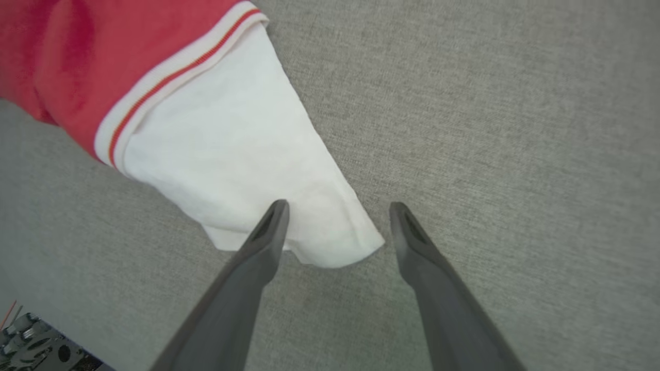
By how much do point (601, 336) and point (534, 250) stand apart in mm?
46

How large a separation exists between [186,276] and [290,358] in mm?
68

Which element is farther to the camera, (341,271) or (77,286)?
(77,286)

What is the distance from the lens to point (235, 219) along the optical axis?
110mm

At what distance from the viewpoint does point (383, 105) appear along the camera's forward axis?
123 mm

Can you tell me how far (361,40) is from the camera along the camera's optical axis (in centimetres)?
12.9

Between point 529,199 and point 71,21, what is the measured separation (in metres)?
0.238

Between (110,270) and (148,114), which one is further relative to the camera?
(110,270)

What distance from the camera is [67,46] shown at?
117 millimetres

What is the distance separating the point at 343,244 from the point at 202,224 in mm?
68

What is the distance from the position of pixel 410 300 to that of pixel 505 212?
0.058 metres

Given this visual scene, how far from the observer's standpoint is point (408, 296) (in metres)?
0.114

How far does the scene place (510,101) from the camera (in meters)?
0.116

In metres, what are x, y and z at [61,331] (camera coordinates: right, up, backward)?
(-0.167, -0.092, -0.146)

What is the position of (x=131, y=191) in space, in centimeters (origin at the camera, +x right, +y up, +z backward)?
(-11.3, -0.4, -14.1)

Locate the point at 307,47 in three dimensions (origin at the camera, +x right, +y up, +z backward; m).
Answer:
(-0.011, 0.072, -0.132)

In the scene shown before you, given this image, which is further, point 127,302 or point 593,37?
point 127,302

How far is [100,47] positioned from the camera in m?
0.121

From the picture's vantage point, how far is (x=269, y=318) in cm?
12.4

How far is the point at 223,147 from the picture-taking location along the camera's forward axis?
115 mm

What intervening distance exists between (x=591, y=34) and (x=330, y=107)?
0.437 ft
